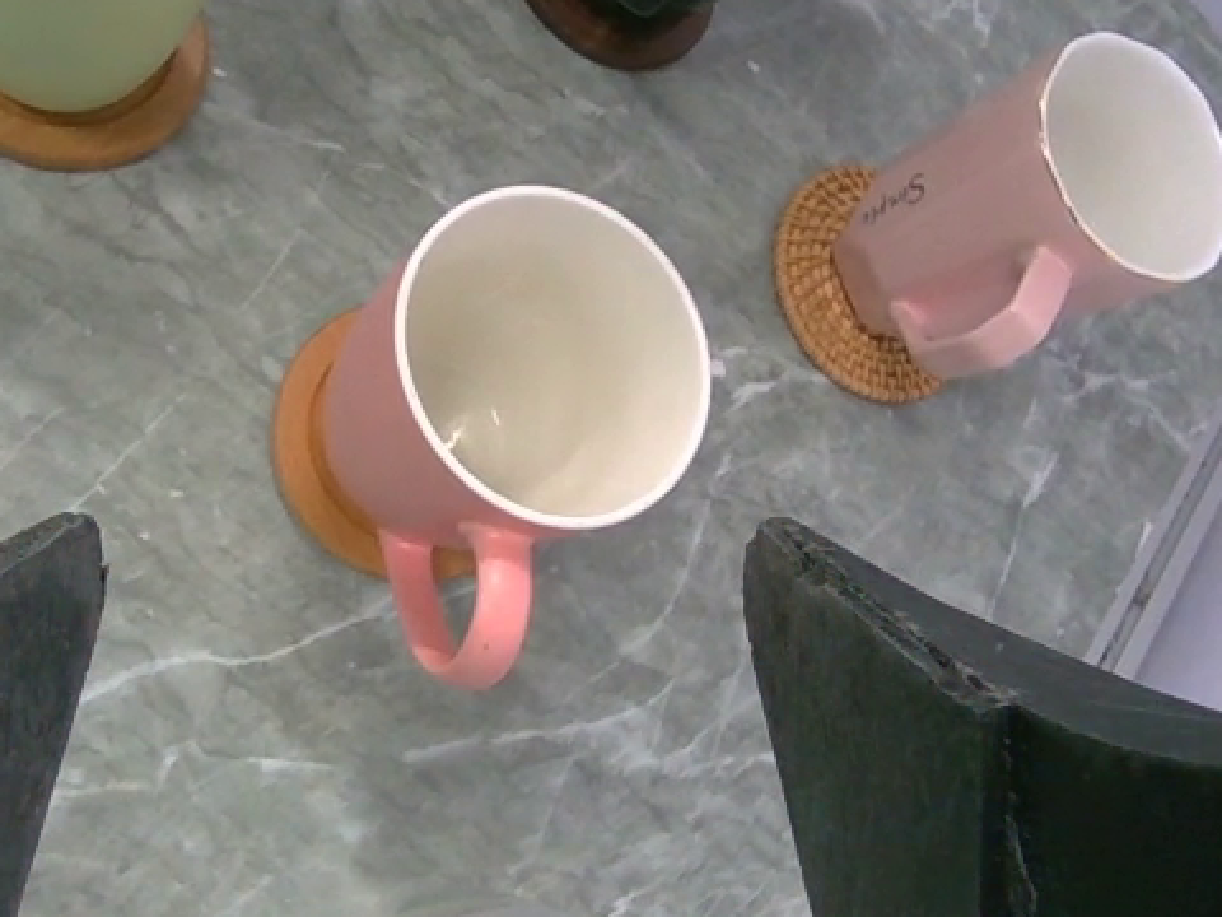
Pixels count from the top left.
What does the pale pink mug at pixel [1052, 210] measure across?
7.4 cm
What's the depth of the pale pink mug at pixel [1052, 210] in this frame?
32.4 cm
